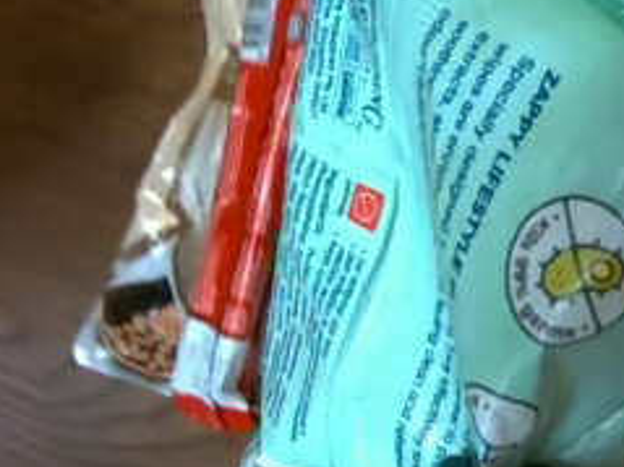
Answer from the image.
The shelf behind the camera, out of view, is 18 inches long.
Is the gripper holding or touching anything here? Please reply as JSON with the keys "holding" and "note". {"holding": null, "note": "No gripper fingers can be clearly made out, so no grasp or contact is visible."}
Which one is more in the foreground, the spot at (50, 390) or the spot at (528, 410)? the spot at (528, 410)
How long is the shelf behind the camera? 18 inches
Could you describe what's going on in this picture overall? Several flexible packages lie together on a dark brown wooden surface. A large mint green pack of wipes fills the right side, with a narrow red and white wrapper beside it. Further left is a shiny, pale package with a picture of what look like nuts or beans on it.
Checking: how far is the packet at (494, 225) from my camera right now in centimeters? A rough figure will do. roughly 8 centimetres
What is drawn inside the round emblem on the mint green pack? It shows a yellow cartoon germ with crosshair lines running across the circle.
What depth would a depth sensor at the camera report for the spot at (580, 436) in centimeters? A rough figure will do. roughly 8 centimetres
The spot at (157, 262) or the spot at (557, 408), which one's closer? the spot at (557, 408)
